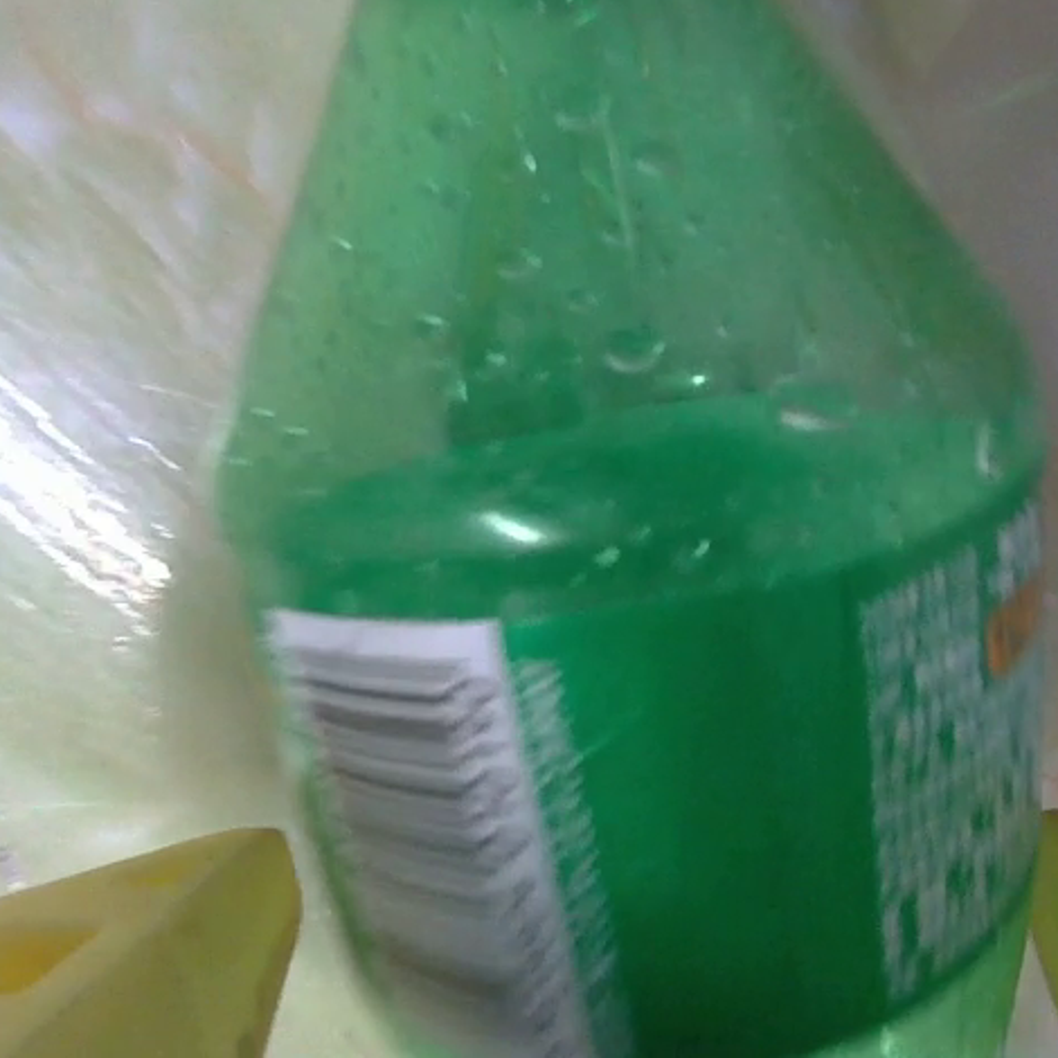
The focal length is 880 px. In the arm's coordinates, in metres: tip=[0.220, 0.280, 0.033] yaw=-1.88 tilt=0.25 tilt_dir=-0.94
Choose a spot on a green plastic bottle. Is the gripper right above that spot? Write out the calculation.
Green plastic bottle: at (660, 653)
Going straight down, the gripper lands at: (633, 761)
Offset right in the picture ~ -0.004 m
Offset up in the picture ~ 0.035 m
Picture right, in the arm's axes = (cos(yaw), sin(yaw)) = (cos(-1.88), sin(-1.88)) = (-0.304, -0.953)
Picture up, in the arm's axes = (-sin(yaw), cos(yaw)) = (0.953, -0.304)
Move = offset right * picture right + offset up * picture up = -0.004 * (-0.304, -0.953) + 0.035 * (0.953, -0.304) = (0.035, -0.007) m
New position = tip + move = (0.220, 0.280) + (0.035, -0.007) = (0.255, 0.273) m
Distance to move = sqrt(0.035**2 + (-0.007)**2) = 0.036 m
Lined up (within 0.02 m)? 0.036 >= 0.02, so no
